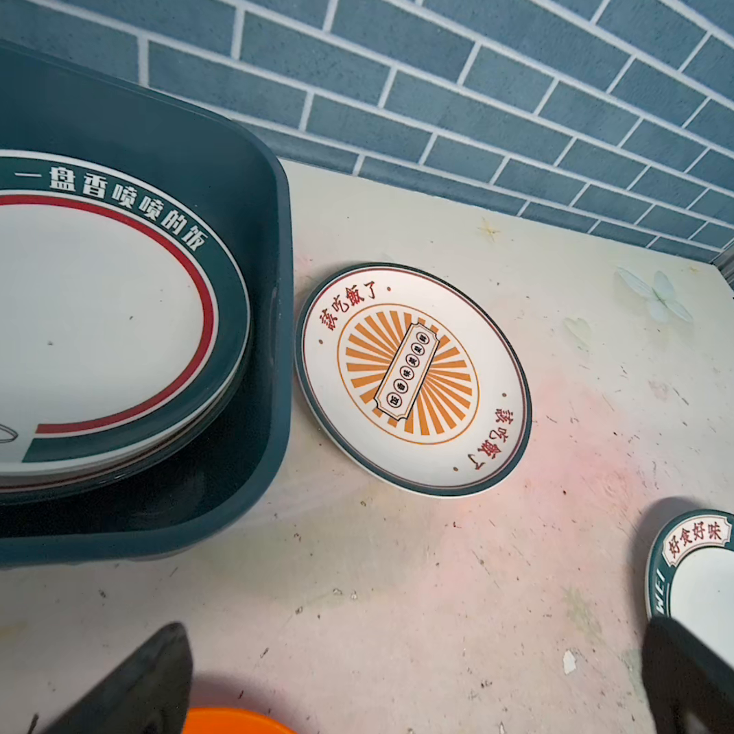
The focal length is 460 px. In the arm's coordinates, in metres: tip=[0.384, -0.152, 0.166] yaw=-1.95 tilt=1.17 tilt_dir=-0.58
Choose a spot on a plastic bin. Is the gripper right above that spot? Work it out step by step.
Plastic bin: at (273, 380)
Where the gripper would land: (261, 706)
Error right in the image ≈ -0.030 m, after correcting for the viewing angle (in raw pixels, the point is right of the landing spot)
Error up in the image ≈ 0.110 m
Image right, in the arm's axes = (cos(yaw), sin(yaw)) = (cos(-1.95), sin(-1.95)) = (-0.370, -0.929)
Image up, in the arm's axes = (-sin(yaw), cos(yaw)) = (0.929, -0.370)
Move = error right × image right + error up × image up = -0.030 × (-0.370, -0.929) + 0.110 × (0.929, -0.370) = (0.113, -0.013) m
Goal = tip + move = (0.384, -0.152) + (0.113, -0.013) = (0.497, -0.165) m
Distance to move = √(0.113² + (-0.013)²) = 0.114 m
Lined up (within 0.02 m)? 0.114 ≥ 0.02, so no
